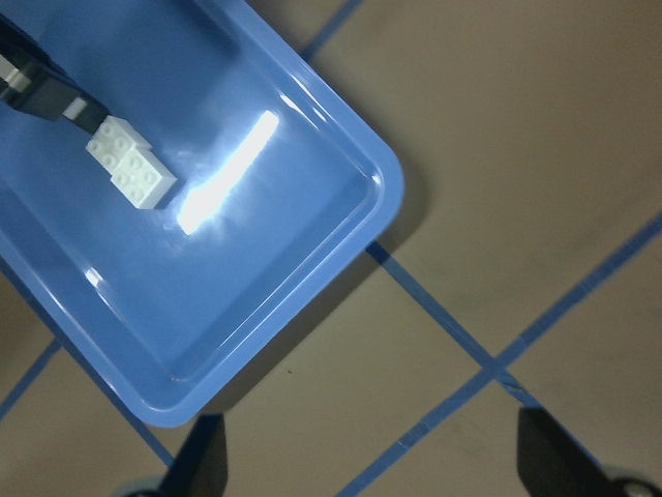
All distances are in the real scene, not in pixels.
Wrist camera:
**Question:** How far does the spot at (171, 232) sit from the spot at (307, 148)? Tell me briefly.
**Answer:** Somewhere around 12.5 centimetres.

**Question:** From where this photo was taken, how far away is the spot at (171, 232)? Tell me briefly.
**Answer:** Close to 37.0 centimetres.

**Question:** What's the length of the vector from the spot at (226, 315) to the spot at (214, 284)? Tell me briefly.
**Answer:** Around 2.5 centimetres.

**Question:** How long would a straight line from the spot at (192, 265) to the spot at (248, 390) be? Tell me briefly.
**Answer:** It comes to 10.4 centimetres.

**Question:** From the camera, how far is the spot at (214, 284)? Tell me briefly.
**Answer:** Maybe 36.4 centimetres.

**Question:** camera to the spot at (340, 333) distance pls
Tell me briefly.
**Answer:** Approximately 34.4 centimetres.

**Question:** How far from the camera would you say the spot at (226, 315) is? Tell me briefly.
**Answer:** Looks like 36.3 centimetres.

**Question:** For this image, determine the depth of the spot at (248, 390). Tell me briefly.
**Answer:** Maybe 36.5 centimetres.

